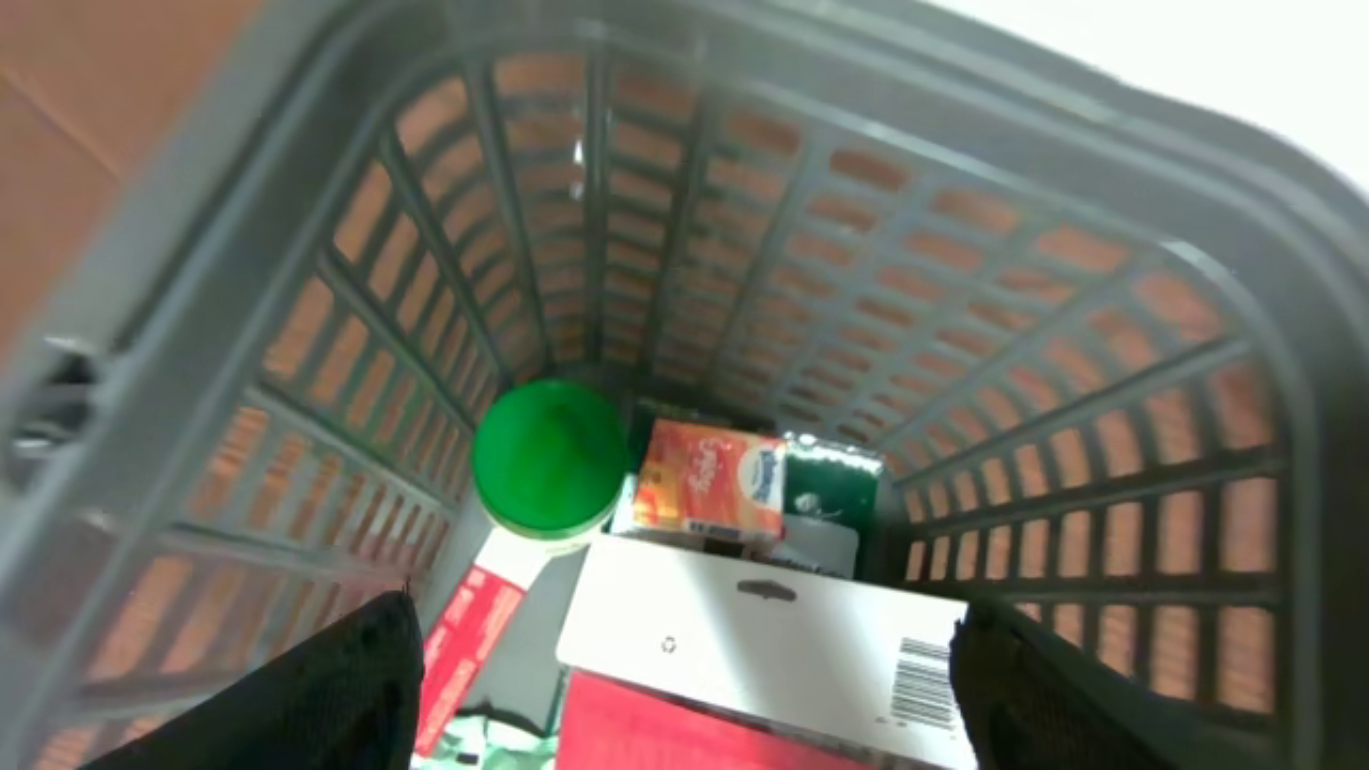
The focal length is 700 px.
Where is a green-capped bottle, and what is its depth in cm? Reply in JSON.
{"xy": [550, 454], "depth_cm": 28.6}
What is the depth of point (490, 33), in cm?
19.8
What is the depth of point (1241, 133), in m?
0.184
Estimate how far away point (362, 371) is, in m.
0.219
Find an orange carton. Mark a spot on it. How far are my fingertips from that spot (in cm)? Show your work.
Where the fingertips would meet: at (683, 625), depth ≈ 9.5 cm
Orange carton: at (706, 475), depth ≈ 33.8 cm
Ahead = object depth - fingertip depth = 33.8 - 9.5 = 24.3 cm
Right of the fingertips ≈ 0.9 cm
Down from the fingertips ≈ 1.3 cm
Total distance = √(ahead² + right² + down²) = √(24.3² + 0.9² + 1.3²) = 24.4 cm
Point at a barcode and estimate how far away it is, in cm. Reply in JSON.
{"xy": [925, 683], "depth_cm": 27.5}
